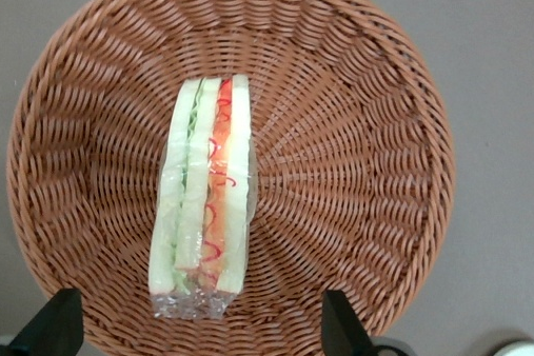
tool-frame planar gripper move to the sandwich: 4 mm to the left, then 25 mm up
tool-frame planar gripper move to the basket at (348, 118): 96 mm to the right, then 63 mm up
fingers to the sandwich forward along the approach axis: 64 mm
end effector approach distance the basket: 150 mm
